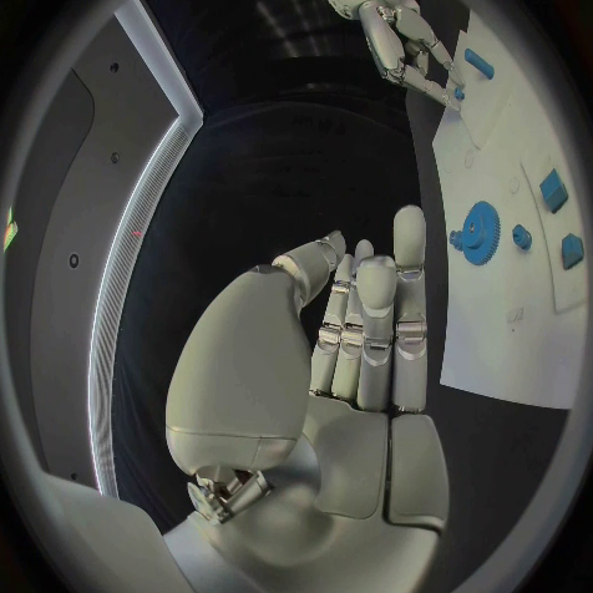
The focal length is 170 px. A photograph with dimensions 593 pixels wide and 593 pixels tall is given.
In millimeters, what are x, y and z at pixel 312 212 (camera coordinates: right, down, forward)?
(67, -294, 711)

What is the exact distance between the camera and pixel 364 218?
2.152ft

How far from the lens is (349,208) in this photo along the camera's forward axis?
676mm

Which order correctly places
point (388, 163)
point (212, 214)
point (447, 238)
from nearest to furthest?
point (447, 238) → point (388, 163) → point (212, 214)

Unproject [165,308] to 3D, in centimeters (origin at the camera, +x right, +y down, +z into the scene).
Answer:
(-74.5, 5.3, 80.1)

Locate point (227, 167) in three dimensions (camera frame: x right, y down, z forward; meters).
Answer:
(-0.414, -0.617, 0.865)

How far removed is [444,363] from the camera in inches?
7.38

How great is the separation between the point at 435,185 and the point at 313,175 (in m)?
0.596

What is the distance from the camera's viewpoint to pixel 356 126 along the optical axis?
71.9cm

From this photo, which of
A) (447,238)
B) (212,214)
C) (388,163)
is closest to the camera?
(447,238)

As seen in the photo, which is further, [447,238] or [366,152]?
[366,152]

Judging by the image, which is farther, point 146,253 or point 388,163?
point 146,253

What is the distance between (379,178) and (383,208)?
13.4 cm

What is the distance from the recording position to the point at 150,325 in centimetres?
79.8

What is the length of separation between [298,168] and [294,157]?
2.79 inches

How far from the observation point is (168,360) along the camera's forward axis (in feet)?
2.440

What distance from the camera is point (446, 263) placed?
0.719 ft

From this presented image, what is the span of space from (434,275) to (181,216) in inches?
48.10

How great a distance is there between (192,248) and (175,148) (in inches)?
31.95

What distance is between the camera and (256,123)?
34.49 inches

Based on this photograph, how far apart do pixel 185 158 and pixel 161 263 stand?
706mm

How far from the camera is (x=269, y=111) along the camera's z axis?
868 millimetres
